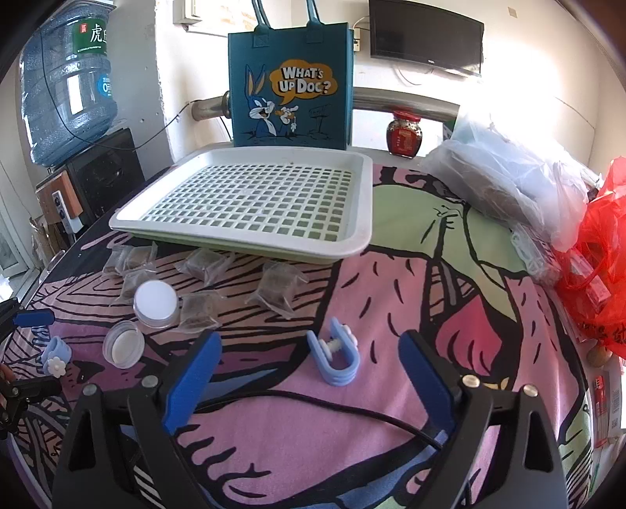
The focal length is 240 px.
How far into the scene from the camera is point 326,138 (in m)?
0.443

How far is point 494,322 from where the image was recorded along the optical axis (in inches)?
6.14

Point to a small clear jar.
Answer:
(157,304)

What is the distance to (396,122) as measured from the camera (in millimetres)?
431

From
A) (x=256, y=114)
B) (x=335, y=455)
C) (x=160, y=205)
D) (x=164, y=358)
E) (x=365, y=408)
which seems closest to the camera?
(x=335, y=455)

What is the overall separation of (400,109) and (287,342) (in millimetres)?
553

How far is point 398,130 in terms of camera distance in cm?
43.2

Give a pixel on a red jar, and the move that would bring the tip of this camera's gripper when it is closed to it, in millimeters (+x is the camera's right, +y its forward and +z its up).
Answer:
(405, 135), offset (203, 302, 312)

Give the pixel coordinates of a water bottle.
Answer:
(67, 86)

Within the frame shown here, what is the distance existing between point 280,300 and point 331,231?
9.7cm

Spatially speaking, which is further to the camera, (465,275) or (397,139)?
(397,139)

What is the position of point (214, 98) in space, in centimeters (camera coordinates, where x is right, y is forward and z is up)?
(-26.0, 49.8, 45.1)

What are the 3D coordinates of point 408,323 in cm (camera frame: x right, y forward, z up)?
(7.4, 16.6, -4.4)

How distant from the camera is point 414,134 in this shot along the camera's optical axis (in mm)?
424

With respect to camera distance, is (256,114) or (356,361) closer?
(356,361)

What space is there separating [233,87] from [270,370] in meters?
0.528

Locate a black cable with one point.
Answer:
(314,401)

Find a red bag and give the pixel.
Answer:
(599, 282)

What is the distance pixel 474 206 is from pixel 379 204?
0.514 ft

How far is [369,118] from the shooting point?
1.316m

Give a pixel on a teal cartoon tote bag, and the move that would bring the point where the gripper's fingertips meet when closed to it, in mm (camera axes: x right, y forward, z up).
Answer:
(290, 84), offset (-42, 260, 403)

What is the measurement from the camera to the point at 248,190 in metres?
0.306

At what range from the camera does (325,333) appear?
164 mm
